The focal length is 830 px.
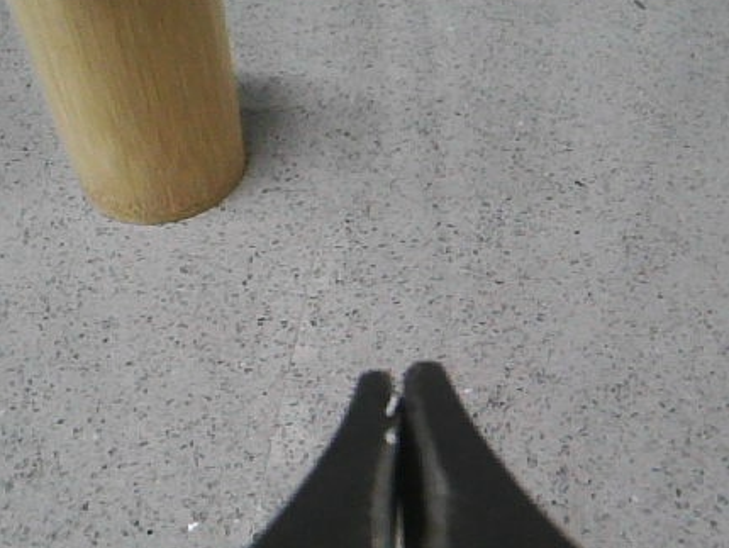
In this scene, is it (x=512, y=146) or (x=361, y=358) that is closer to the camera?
(x=361, y=358)

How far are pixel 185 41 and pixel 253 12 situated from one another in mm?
190

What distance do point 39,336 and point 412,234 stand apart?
6.42 inches

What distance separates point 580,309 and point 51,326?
0.220m

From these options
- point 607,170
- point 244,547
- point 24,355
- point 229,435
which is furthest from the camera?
point 607,170

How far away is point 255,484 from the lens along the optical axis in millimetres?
308

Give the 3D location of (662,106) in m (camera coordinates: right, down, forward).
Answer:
(0.161, -0.091, 0.441)

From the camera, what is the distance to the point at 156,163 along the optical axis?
0.360 metres

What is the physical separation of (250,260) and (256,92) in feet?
0.399

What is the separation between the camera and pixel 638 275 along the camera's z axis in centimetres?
36.6

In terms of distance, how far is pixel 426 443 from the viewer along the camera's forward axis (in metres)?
0.092

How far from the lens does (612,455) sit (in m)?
0.312

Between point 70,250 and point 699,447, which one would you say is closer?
point 699,447

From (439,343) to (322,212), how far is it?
3.55 inches

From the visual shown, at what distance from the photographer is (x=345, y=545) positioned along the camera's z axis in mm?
74

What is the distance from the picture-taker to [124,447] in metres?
0.318

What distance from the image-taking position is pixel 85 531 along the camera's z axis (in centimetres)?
29.9

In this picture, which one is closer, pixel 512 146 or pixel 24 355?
pixel 24 355

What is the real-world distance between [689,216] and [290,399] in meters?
0.205

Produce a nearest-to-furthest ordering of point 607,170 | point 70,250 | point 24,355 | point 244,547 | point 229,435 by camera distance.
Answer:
point 244,547, point 229,435, point 24,355, point 70,250, point 607,170

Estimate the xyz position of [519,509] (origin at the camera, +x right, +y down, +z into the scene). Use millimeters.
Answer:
(15, 22, 80)

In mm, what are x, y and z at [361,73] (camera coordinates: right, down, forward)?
(-2, -113, 463)

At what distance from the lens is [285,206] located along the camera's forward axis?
396 millimetres
